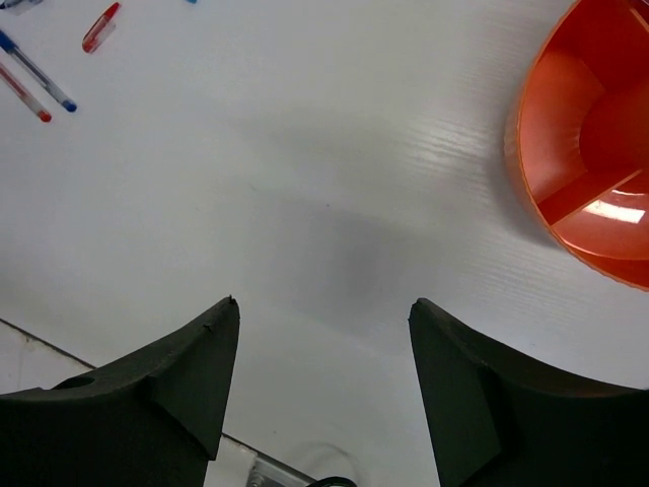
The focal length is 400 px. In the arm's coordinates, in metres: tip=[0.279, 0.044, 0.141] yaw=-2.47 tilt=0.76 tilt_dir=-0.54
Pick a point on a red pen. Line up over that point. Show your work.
Red pen: pixel (99, 30)
Going straight down, the gripper lands at: (393, 246)
Error right in the image ≈ -0.255 m
Error up in the image ≈ 0.178 m
Image right, in the arm's axes = (cos(yaw), sin(yaw)) = (cos(-2.47), sin(-2.47)) = (-0.783, -0.622)
Image up, in the arm's axes = (-sin(yaw), cos(yaw)) = (0.622, -0.783)
Move = error right * image right + error up * image up = -0.255 * (-0.783, -0.622) + 0.178 * (0.622, -0.783) = (0.310, 0.019) m
Target = tip + move = (0.279, 0.044) + (0.310, 0.019) = (0.589, 0.063) m
Distance to move = sqrt(0.310^2 + 0.019^2) = 0.311 m
Lined up before moving (within 0.02 m)? 0.311 >= 0.02, so no
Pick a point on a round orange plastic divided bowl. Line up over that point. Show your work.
Round orange plastic divided bowl: pixel (578, 124)
Going straight down, the gripper lands at: (393, 246)
Error right in the image ≈ 0.111 m
Error up in the image ≈ 0.080 m
Image right, in the arm's axes = (cos(yaw), sin(yaw)) = (cos(-2.47), sin(-2.47)) = (-0.783, -0.622)
Image up, in the arm's axes = (-sin(yaw), cos(yaw)) = (0.622, -0.783)
Move = error right * image right + error up * image up = 0.111 * (-0.783, -0.622) + 0.080 * (0.622, -0.783) = (-0.037, -0.132) m
Target = tip + move = (0.279, 0.044) + (-0.037, -0.132) = (0.242, -0.088) m
Distance to move = sqrt((-0.037)^2 + (-0.132)^2) = 0.137 m
Lined up before moving (within 0.02 m)? 0.137 >= 0.02, so no
